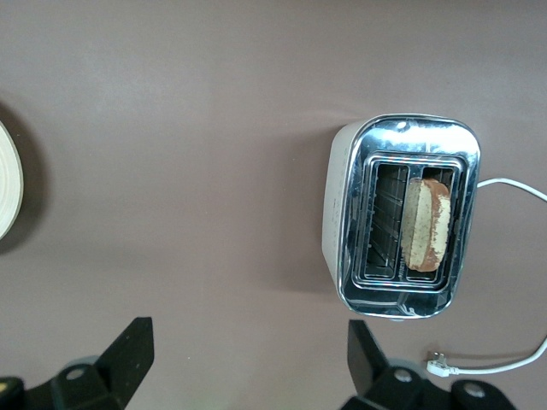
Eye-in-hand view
can u tell if the bread is left or right of gripper
Return JSON.
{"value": "right"}
hmm, the toaster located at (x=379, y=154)... left of my hand or right? Return JSON.
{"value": "right"}
As viewed from the wrist camera, by how much is the bread above or below the gripper's line? (Unit: centimetres) Return JSON. Count down as positive.
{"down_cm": -2.6}
How far past the fingertips, in the pointing direction, is the toaster? (Unit: centimetres) Return JSON.
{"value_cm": 22.2}
